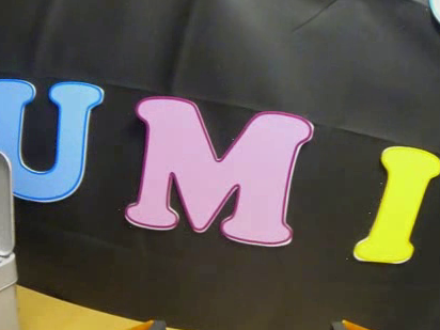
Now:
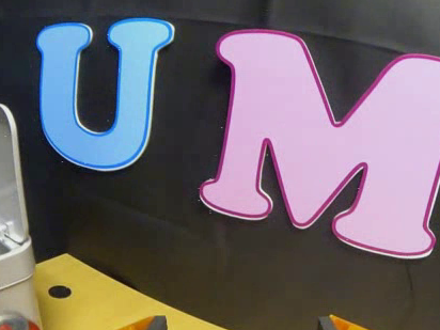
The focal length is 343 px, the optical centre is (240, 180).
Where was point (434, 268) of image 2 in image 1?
[294, 252]
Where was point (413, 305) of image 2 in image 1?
[288, 280]
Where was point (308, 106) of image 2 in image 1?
[199, 149]
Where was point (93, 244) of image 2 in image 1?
[33, 260]
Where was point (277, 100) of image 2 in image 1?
[178, 146]
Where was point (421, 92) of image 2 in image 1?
[271, 136]
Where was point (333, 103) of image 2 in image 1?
[216, 146]
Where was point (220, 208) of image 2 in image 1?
[141, 223]
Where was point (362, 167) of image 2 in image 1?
[237, 187]
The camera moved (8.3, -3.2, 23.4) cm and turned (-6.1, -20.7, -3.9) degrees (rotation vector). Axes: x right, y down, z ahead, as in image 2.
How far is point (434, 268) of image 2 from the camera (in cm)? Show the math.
Match in image 1: (294, 252)
Lens distortion: too large to triangulate
Estimated depth ≈ 46.0 cm
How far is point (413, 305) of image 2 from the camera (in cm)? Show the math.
Match in image 1: (288, 280)
Lens distortion: too large to triangulate
Estimated depth ≈ 49.4 cm
